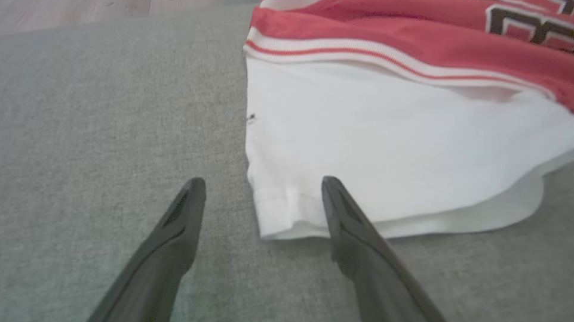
pixel (413, 60) depth: 16.2cm
pixel (485, 186) range from camera: 11.0cm
pixel (496, 293) distance from viewpoint: 10.0cm
closer to viewer pixel (87, 64) vs pixel (212, 123): Pixel (212, 123)
estimated depth of pixel (481, 93): 14.6cm
pixel (163, 300) depth: 6.6cm
pixel (413, 60) to pixel (87, 64) dist: 19.7cm
